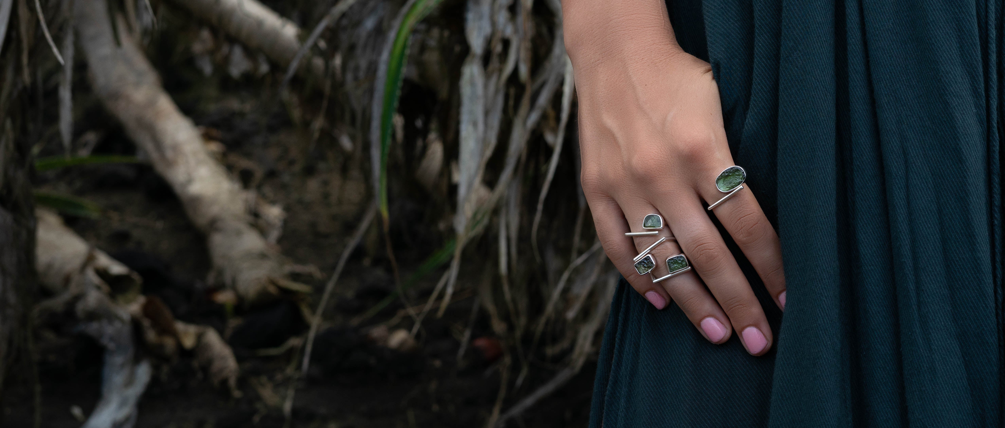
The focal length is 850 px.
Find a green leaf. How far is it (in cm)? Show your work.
Location: (82, 161)
Edge pixels: (35, 164), (138, 159)
Size in the image = sqrt((138 - 35)^2 + (164 - 159)^2) = 103 px
True size ≈ 11.2 cm
Depth = focal length * true size / size in the image = 850 * 11.2 / 103 = 92.4 cm
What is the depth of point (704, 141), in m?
0.31
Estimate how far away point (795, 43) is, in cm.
30.5
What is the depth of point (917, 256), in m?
0.29
